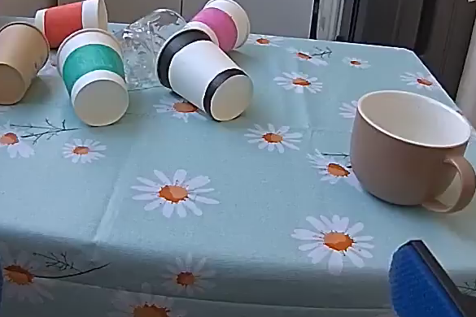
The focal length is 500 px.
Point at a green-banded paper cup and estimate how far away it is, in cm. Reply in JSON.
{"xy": [92, 70], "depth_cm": 47.3}
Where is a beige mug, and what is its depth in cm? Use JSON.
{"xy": [426, 147], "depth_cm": 34.0}
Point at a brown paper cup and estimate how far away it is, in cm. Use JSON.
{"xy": [19, 52], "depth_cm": 51.8}
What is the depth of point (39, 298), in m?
0.363
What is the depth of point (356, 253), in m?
0.334
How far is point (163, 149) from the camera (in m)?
0.454
